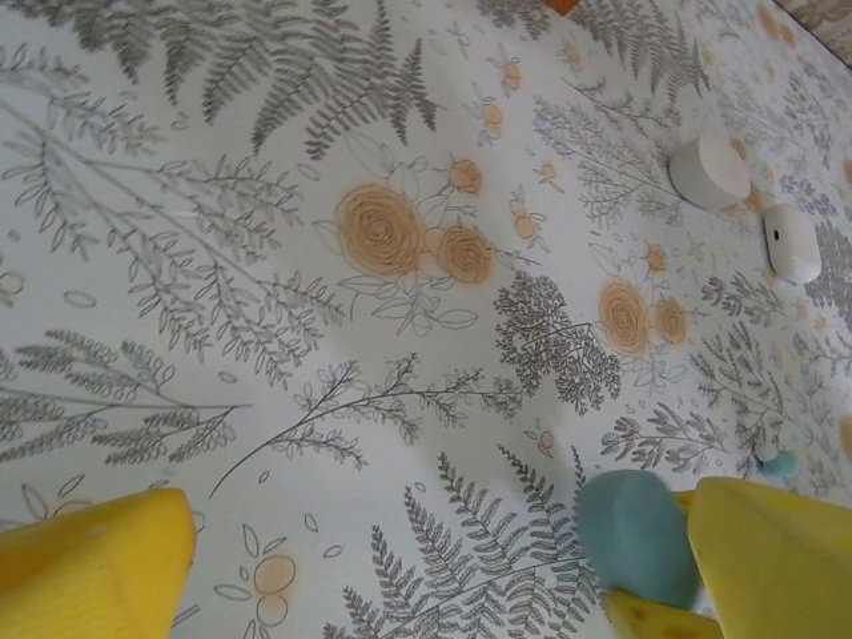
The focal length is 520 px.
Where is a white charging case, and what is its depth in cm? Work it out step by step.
Pixel: (791, 233)
Edge pixels: (784, 204), (800, 282)
Span in the image = sqrt((800 - 784)^2 + (282 - 204)^2) = 80 px
Actual span: about 6.0 cm
Distance = focal length * actual span / span in the image = 520 * 6.0 / 80 = 39.0 cm
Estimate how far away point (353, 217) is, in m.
0.206
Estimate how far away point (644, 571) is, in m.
0.189
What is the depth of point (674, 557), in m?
0.194
